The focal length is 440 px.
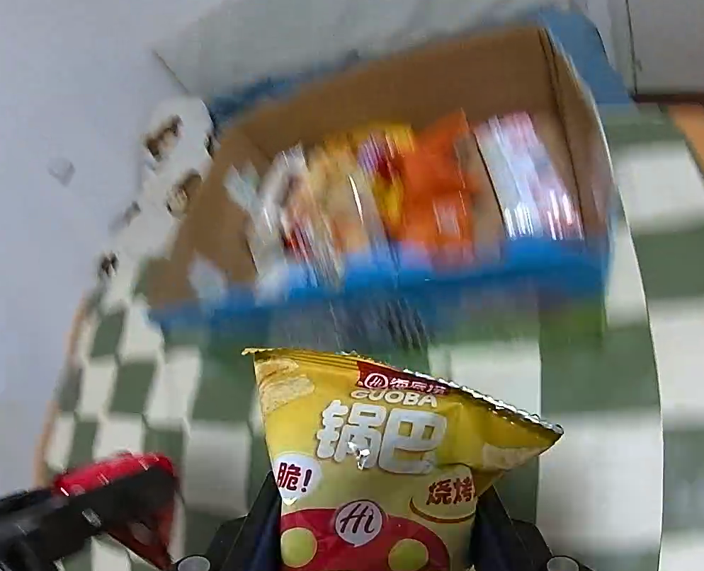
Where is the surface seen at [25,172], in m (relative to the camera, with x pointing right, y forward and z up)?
(-0.974, 1.023, 0.396)

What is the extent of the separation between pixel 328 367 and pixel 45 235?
1.353m

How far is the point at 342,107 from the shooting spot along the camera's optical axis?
0.419m

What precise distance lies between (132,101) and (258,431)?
1.569 meters

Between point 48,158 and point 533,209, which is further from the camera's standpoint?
point 48,158

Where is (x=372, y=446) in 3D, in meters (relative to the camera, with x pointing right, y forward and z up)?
(0.004, 0.088, -0.034)

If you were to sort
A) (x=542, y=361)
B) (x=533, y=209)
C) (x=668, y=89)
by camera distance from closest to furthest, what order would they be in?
(x=542, y=361) → (x=533, y=209) → (x=668, y=89)

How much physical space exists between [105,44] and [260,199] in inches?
59.08

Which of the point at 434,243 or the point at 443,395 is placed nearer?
the point at 443,395

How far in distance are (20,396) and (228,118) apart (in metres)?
1.207

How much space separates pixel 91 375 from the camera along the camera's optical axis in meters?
0.497

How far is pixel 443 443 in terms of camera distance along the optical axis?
8.9 centimetres

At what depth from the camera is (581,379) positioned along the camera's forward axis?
0.242 metres

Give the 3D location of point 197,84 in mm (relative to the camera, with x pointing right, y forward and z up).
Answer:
(-652, 1657, 884)

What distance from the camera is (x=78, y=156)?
1.207 metres

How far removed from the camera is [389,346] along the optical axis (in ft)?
1.035

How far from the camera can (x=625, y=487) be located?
0.196m

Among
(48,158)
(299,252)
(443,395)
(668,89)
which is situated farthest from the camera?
(668,89)

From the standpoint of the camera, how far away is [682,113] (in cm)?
31.1

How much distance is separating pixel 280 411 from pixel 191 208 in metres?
0.348

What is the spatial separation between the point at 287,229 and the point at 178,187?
41.55 inches

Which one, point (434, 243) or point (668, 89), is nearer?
point (434, 243)

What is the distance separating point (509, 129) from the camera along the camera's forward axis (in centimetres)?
37.0
